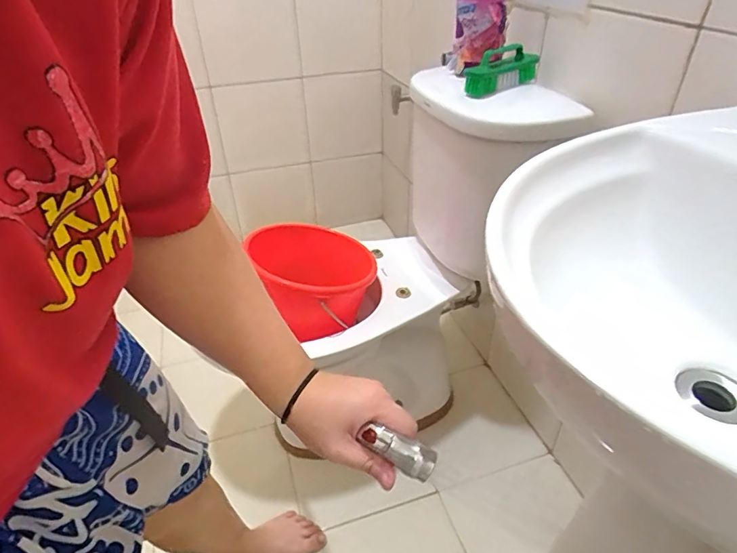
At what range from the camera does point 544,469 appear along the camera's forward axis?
3.443 feet

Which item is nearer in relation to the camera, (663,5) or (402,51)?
(663,5)

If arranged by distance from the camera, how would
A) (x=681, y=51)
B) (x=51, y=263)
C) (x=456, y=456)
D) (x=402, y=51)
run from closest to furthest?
1. (x=51, y=263)
2. (x=681, y=51)
3. (x=456, y=456)
4. (x=402, y=51)

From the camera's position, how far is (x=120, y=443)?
0.457m

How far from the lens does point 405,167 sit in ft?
5.242

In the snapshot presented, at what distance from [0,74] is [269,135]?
1479mm

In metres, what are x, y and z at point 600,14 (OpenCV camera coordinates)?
(0.355, -0.401, 0.727)

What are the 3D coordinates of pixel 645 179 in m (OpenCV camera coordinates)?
(0.306, -0.107, 0.524)

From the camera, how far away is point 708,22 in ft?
1.844

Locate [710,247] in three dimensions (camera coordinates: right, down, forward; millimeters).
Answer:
(341, -29, 474)

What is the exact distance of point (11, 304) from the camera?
0.200 meters

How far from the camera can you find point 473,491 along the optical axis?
40.79 inches

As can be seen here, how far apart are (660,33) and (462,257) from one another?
45.2 cm

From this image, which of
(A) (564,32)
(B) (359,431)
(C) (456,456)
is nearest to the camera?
(B) (359,431)

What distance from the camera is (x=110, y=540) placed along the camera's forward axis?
0.461 metres

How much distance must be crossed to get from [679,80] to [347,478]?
100.3 centimetres

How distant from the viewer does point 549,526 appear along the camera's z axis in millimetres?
955

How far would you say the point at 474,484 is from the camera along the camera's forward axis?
104.9cm

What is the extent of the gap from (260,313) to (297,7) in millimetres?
1308

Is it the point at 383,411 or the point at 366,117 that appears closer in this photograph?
the point at 383,411

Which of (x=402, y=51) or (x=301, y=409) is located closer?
(x=301, y=409)

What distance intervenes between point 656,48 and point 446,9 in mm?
630

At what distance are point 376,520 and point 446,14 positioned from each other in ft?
3.944
